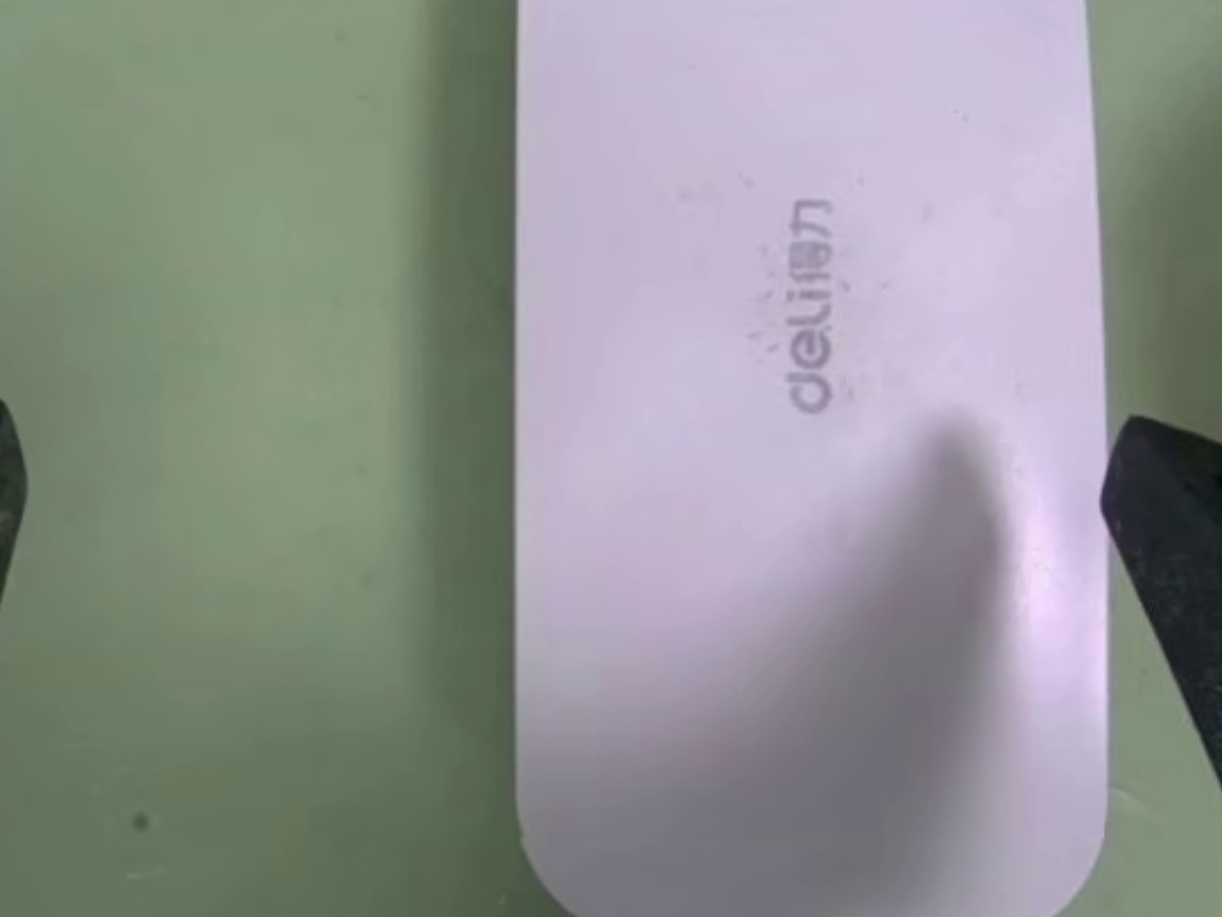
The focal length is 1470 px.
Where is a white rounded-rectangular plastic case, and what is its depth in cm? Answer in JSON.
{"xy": [809, 327], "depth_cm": 14.9}
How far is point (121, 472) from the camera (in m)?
0.188
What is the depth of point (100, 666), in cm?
18.6
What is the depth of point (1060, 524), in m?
0.147
